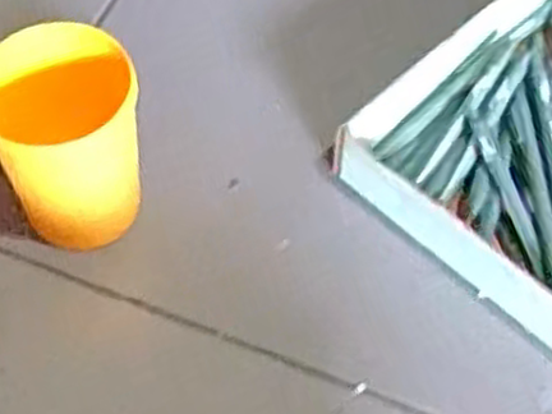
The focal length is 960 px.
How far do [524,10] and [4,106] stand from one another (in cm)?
35.7

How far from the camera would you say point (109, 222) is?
582 millimetres

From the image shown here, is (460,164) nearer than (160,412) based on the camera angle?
No

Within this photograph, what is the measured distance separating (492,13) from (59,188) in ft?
1.02

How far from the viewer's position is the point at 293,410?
54.9cm

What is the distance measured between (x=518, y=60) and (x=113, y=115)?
0.906ft

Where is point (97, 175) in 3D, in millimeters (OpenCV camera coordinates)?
(-103, -18, 551)

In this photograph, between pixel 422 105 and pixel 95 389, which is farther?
pixel 422 105

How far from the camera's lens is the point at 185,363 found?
564mm

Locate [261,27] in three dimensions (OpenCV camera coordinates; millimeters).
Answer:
(-11, -132, 705)

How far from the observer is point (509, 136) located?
0.61 meters

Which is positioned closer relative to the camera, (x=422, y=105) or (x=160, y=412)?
(x=160, y=412)

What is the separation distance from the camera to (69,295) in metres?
0.58

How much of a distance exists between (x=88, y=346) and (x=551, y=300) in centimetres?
26.8

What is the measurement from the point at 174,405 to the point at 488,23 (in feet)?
1.07

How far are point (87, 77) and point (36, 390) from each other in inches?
7.24

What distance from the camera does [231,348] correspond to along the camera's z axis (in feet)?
1.87

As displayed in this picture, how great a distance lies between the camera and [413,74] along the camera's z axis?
62.0 centimetres

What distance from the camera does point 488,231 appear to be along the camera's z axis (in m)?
0.59

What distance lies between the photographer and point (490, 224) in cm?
58.9

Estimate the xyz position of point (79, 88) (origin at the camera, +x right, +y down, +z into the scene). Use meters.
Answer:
(-0.111, -0.067, 0.535)
